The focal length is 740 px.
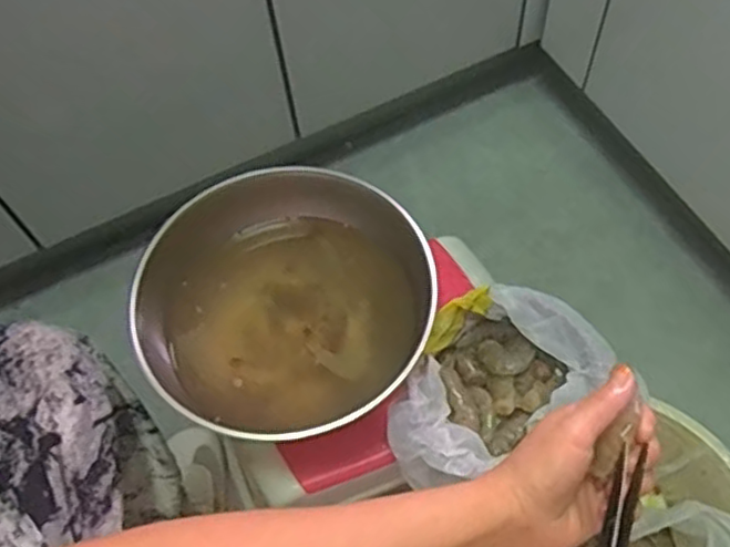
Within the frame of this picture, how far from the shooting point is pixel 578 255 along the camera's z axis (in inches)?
43.52

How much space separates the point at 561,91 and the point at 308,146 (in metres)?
0.444

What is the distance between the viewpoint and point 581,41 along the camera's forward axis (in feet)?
3.488

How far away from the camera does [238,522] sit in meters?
0.377

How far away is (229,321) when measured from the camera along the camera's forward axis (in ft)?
2.271

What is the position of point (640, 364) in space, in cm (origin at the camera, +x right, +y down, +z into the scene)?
(38.7, 12.8, 101.5)

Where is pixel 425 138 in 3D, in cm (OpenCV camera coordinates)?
(10.1, -22.3, 121.6)

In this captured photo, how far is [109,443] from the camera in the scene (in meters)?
0.592

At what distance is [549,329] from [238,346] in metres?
0.283

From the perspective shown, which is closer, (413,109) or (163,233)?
(163,233)

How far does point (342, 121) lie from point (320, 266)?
0.446m

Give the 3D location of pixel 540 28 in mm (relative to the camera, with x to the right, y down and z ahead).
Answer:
(273, -383, 1135)

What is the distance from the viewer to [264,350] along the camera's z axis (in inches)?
27.12

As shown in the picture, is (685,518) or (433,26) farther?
(433,26)

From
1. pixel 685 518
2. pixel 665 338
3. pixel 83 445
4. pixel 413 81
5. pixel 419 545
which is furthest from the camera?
pixel 413 81

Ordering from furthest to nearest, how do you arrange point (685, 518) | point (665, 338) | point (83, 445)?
point (665, 338) → point (685, 518) → point (83, 445)

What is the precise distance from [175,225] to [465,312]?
0.274m

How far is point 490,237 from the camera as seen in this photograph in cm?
110.7

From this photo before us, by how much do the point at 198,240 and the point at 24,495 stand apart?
0.265 metres

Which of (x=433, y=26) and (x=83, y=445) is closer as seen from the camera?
(x=83, y=445)

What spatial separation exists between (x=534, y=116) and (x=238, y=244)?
0.685 m

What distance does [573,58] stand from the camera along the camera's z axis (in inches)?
43.34

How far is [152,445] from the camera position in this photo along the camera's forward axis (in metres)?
0.670
